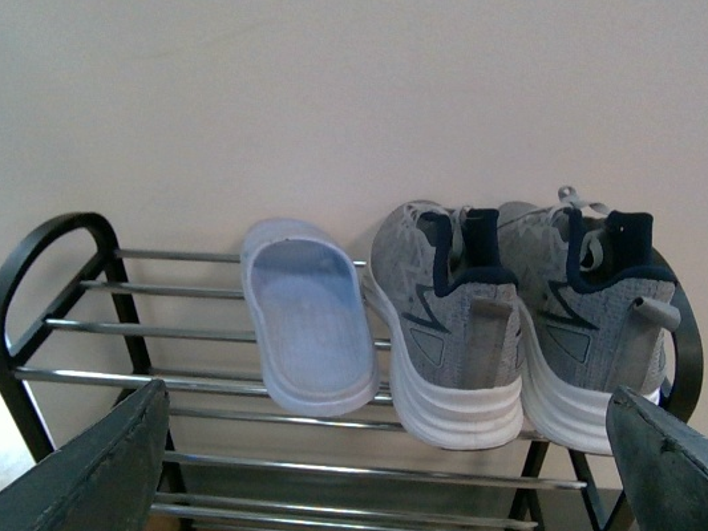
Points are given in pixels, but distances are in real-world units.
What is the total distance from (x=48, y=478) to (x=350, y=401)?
292 mm

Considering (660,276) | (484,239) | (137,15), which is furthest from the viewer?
(137,15)

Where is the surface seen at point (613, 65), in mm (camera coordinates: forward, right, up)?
(459, 222, 171)

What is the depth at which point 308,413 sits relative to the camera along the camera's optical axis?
0.34 m

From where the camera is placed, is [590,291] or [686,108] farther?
[686,108]

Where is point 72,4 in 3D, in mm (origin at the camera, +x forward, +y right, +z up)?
(451, -241, 223)

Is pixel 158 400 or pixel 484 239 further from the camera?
pixel 484 239

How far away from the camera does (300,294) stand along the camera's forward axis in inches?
17.84

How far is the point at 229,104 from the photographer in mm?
490

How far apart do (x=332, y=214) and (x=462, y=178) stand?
134 mm

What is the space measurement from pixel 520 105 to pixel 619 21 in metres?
0.10

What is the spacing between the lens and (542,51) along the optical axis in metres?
0.46

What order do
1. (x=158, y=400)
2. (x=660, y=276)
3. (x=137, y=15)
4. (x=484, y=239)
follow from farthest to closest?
(x=137, y=15) → (x=484, y=239) → (x=660, y=276) → (x=158, y=400)

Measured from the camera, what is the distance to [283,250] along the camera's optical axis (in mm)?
448

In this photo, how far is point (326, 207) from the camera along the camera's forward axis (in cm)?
54.0

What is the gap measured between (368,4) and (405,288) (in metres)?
0.24

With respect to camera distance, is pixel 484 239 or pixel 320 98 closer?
pixel 484 239

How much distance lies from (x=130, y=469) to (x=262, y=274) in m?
0.38

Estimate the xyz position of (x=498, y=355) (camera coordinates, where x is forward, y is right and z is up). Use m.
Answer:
(0.287, 0.079, -0.049)

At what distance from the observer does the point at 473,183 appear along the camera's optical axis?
52.0 cm

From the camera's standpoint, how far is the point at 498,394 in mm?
303

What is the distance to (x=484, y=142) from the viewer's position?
49.8 cm
